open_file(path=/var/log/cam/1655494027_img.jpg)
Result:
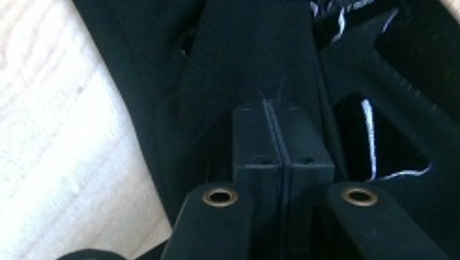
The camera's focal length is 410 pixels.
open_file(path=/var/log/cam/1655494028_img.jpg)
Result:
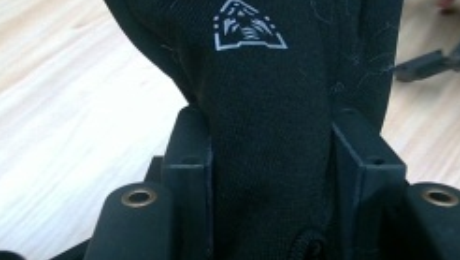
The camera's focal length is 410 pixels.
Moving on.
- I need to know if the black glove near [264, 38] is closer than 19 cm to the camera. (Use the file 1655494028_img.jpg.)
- Yes.
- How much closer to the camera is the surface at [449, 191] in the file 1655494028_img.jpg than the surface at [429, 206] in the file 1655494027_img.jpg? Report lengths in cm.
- 3.0 cm.
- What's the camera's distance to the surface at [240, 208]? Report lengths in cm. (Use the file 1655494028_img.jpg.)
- 8.7 cm.
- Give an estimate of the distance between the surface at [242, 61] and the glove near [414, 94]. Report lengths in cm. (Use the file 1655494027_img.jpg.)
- 5.2 cm.
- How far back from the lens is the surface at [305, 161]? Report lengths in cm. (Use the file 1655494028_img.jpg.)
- 8.7 cm.
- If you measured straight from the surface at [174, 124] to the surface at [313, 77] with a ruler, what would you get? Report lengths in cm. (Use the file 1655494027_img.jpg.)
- 4.3 cm.
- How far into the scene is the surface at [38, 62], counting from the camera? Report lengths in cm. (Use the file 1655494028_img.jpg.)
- 31.8 cm.
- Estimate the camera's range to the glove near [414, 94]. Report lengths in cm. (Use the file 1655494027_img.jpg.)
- 11.9 cm.
